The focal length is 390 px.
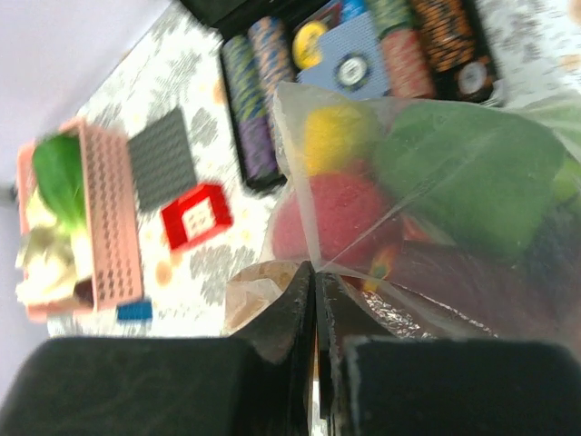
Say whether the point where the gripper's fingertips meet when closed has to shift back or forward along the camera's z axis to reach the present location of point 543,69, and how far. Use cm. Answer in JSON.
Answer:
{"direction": "forward", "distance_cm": 18.4}

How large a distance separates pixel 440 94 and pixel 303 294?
31.8 centimetres

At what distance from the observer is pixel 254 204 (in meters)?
0.517

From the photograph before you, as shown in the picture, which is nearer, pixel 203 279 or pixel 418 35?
pixel 418 35

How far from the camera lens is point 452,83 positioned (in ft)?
1.164

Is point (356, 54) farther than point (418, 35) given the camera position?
Yes

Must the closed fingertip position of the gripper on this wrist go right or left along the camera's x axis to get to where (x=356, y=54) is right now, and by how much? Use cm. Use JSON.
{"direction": "right", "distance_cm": 5.9}

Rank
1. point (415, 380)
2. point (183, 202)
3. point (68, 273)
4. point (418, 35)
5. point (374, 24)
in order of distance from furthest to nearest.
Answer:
point (68, 273) → point (183, 202) → point (374, 24) → point (418, 35) → point (415, 380)

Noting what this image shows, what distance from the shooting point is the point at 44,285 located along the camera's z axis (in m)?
0.626

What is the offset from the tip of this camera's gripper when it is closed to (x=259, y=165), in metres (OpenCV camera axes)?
(-0.045, -0.080, 0.308)

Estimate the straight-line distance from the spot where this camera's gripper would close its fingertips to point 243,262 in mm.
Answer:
386

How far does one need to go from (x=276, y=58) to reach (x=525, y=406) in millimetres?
464

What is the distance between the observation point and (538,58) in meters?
0.334

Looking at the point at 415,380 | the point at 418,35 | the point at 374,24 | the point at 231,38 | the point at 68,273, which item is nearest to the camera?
the point at 415,380

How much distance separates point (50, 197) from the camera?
1.954 feet

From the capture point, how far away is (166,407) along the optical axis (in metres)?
0.031

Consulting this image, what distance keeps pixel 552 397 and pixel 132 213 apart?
677 millimetres

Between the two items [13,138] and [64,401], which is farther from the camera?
[13,138]

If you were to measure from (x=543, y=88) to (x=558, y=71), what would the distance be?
0.70 inches

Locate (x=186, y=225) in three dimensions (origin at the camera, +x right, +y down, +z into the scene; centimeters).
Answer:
(-14.9, 1.1, 58.0)

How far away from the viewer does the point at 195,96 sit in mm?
584

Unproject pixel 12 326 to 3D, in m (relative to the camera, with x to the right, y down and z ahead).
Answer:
(-0.577, 0.226, 0.850)

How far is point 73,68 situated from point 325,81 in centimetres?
49.1

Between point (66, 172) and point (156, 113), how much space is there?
0.156 metres

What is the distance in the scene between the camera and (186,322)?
587mm

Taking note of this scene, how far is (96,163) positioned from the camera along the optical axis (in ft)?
1.992

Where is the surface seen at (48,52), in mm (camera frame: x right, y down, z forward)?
(-379, -261, 643)
